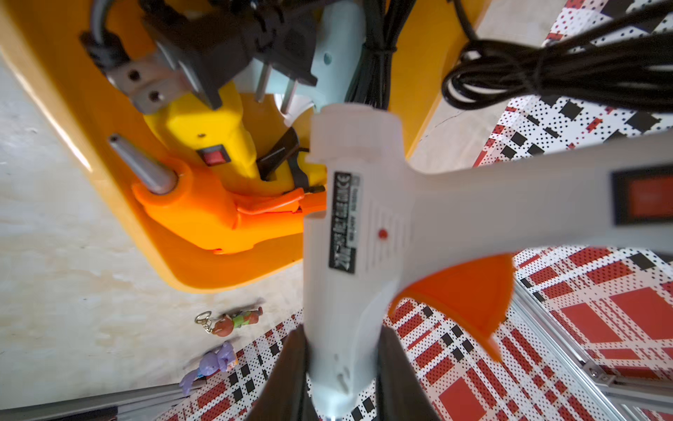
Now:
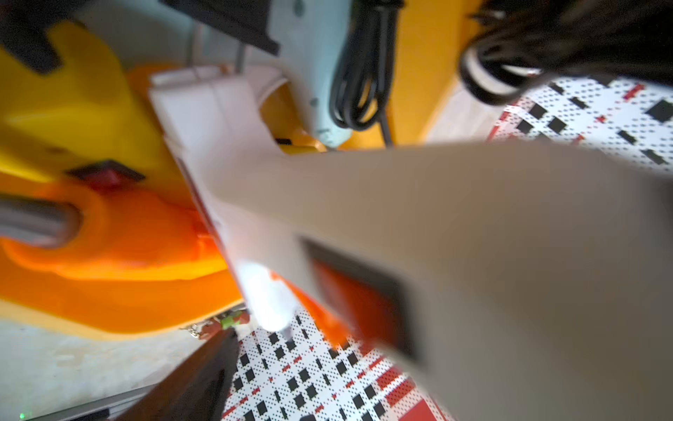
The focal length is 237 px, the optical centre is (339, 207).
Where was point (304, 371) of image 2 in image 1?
hidden
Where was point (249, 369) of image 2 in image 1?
[249, 380]
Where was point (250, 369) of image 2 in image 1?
[250, 380]
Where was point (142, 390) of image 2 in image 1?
[149, 390]
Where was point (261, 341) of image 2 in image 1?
[262, 351]
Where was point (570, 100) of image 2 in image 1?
[545, 130]
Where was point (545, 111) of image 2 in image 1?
[525, 138]
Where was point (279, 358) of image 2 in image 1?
hidden
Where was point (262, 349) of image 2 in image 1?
[262, 360]
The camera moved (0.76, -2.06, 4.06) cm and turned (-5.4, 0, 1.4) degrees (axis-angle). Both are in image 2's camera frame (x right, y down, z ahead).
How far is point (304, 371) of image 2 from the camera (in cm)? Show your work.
Same point in image 1: hidden, so can't triangulate
Depth ≈ 53.9 cm
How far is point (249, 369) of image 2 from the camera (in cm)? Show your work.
Same point in image 1: (249, 380)
Lens distortion: small, but non-square pixels can throw off triangulation
Depth ≈ 54.3 cm
